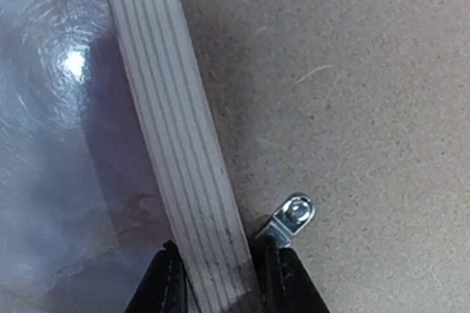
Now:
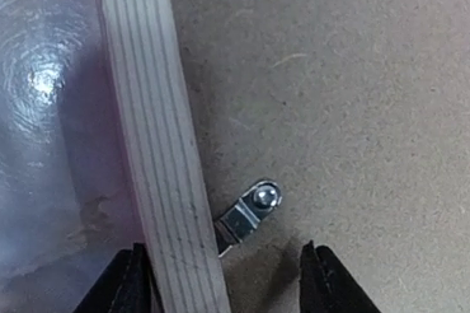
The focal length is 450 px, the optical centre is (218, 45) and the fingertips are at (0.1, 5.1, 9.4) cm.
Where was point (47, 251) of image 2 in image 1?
[92, 250]
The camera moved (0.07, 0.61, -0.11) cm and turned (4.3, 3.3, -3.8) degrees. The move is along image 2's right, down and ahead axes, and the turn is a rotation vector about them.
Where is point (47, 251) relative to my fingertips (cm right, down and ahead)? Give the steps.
Same point in image 1: (92, 250)
Lens distortion: too large to triangulate
Depth by eye ≈ 9.4 cm
Right of the camera ≈ -4.1 cm
Down from the camera ≈ 4.9 cm
Offset = (right, down, depth) - fingertips = (-4.1, 4.9, 9.4) - (0.1, 5.1, 9.4) = (-4.2, -0.2, 0.0) cm
Would closing now pinch that exact spot? maybe
